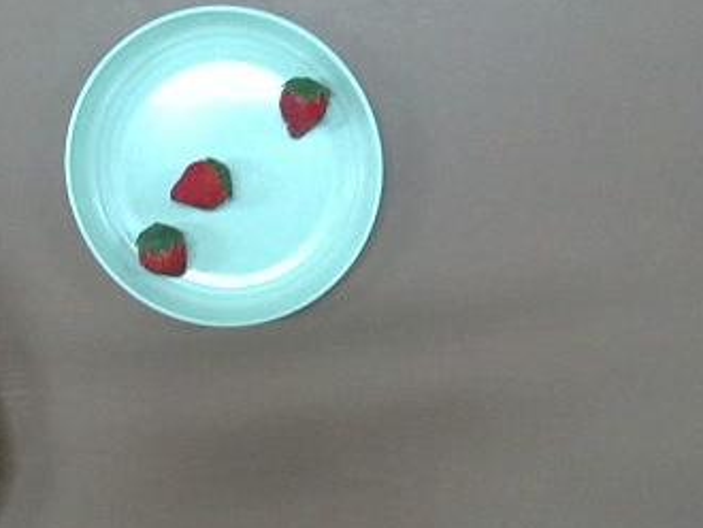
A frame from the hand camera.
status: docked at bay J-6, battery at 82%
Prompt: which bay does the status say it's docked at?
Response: it's docked at bay J-6.

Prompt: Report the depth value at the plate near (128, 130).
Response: 525 millimeters.

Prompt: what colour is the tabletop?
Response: the tabletop is a dull greyish brown.

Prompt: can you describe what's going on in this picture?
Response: a round mint-green plate with three red strawberries on it sits towards the upper left of a plain greyish-brown surface. the rest of the surface is empty apart from some soft shadows, and there's a dark blurry shape at the left edge.

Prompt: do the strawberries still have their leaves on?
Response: yes, green leafy tops

